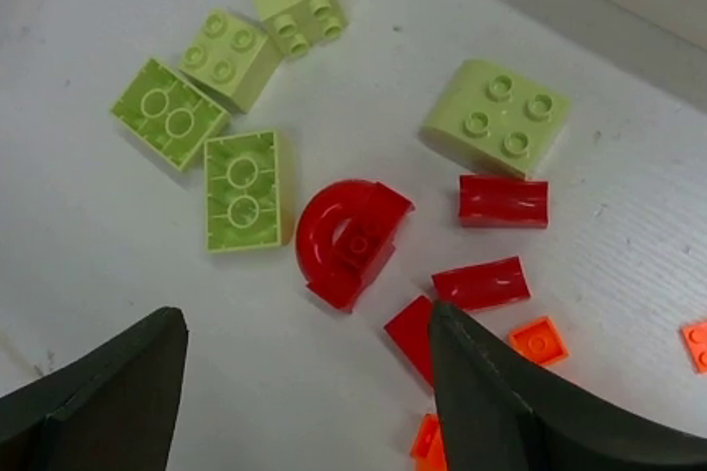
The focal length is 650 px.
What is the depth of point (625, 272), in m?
0.23
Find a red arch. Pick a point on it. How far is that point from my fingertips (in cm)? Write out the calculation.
Where the fingertips would meet: at (306, 319), depth ≈ 14.9 cm
Red arch: at (351, 239), depth ≈ 24.3 cm
Forward = object depth - fingertip depth = 24.3 - 14.9 = 9.4 cm
Right of the fingertips ≈ 1.3 cm
Down from the fingertips ≈ -1.8 cm
Total distance = √(forward² + right² + down²) = √(9.4² + 1.3² + (-1.8)²) = 9.7 cm
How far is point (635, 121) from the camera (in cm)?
24.0
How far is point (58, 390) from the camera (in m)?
0.10
